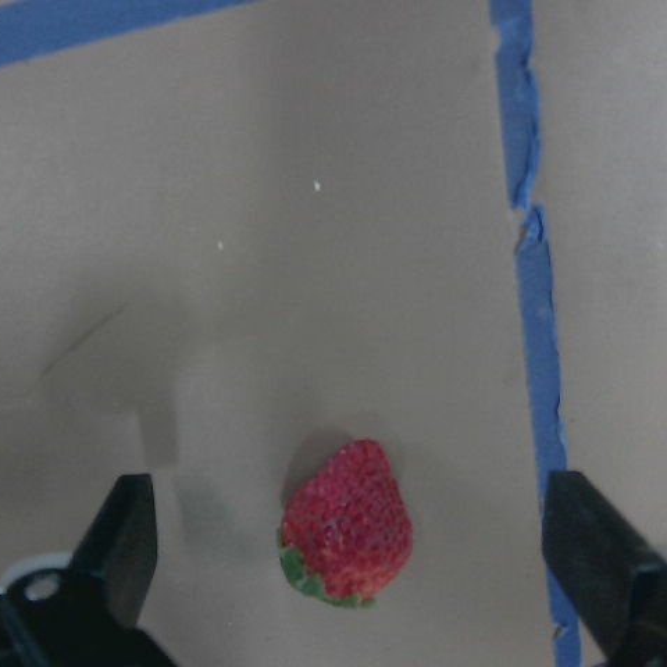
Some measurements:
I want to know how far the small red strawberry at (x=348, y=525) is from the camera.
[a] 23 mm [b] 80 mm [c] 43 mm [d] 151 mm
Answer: d
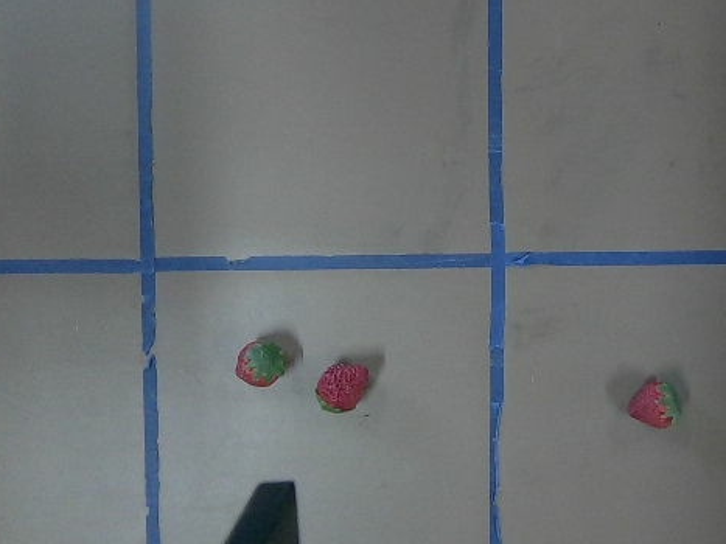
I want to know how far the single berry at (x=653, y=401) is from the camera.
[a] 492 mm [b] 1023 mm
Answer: a
